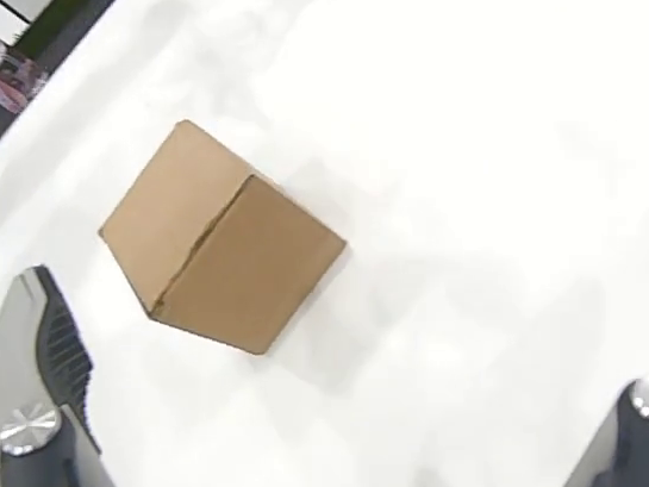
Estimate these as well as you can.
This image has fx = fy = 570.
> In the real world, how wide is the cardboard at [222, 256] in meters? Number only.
0.11
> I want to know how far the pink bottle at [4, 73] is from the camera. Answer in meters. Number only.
1.03
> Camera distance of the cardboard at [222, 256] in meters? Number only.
0.27
